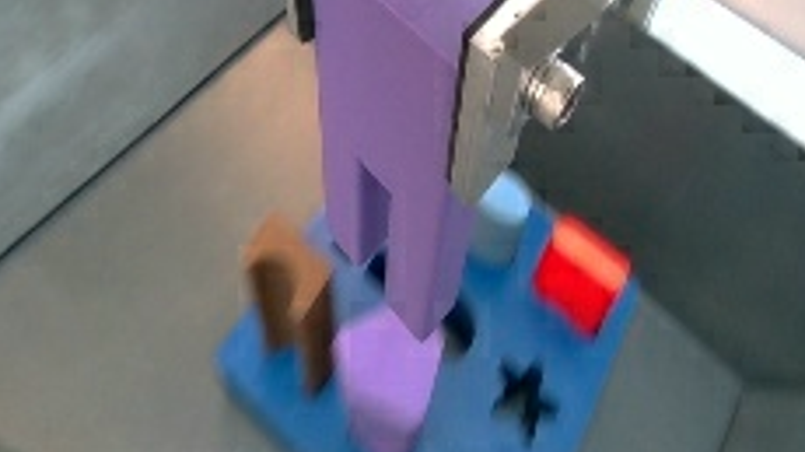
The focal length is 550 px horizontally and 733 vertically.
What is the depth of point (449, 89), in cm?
11.8
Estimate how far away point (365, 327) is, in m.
0.291
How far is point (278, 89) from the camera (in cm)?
56.4
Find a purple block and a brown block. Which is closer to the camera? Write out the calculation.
Purple block: pixel (386, 376), depth ≈ 28.0 cm
Brown block: pixel (288, 282), depth ≈ 32.9 cm
Comparison: 28.0 < 32.9
Answer: purple block
